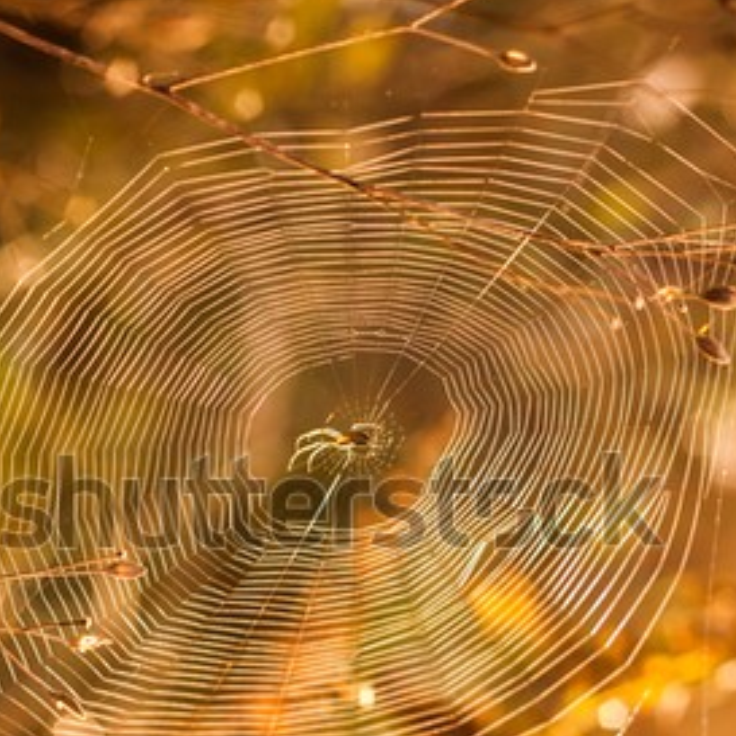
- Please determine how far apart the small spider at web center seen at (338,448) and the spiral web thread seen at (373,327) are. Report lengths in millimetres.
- approx. 21 mm
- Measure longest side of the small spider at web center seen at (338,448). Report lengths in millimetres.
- approx. 16 mm
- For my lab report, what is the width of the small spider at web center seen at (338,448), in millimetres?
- approx. 7 mm
